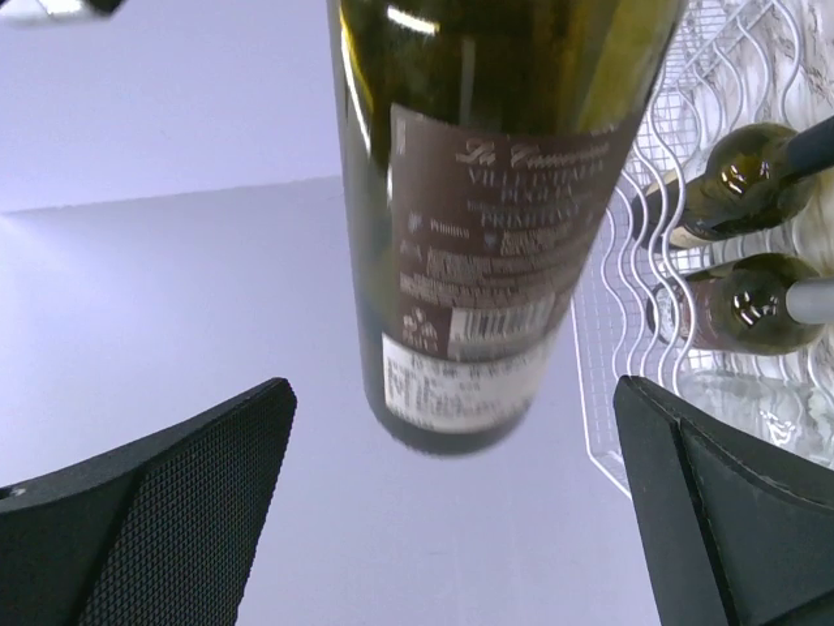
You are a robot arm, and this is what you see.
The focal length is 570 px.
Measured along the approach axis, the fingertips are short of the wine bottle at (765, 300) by 17.0 centimetres.
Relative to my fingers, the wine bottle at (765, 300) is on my right.
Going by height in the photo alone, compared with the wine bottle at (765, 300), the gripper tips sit lower.
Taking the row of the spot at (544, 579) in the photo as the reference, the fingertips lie above it.
